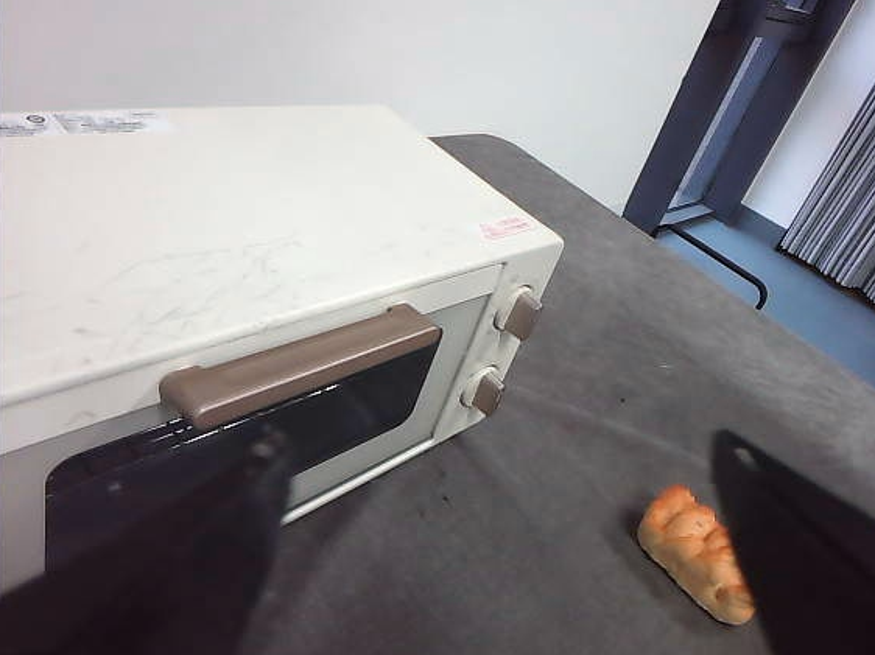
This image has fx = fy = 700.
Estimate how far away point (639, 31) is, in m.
1.391
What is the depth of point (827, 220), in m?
3.441
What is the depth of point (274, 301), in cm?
32.4
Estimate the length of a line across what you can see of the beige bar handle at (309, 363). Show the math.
True size ≈ 13.2 cm
Endpoints: (169, 406), (436, 326)
Apparent size = √((436 - 169)² + (406 - 326)²) = 279 px
